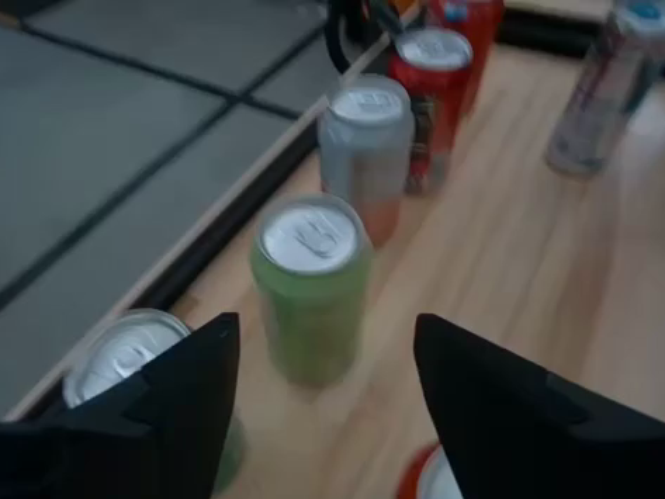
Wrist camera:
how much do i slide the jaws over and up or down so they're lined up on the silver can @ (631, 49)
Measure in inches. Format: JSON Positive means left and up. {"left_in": -9.4, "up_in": 3.4}
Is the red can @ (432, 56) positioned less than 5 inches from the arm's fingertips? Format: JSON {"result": false}
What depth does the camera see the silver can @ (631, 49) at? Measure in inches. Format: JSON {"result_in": 12.9}
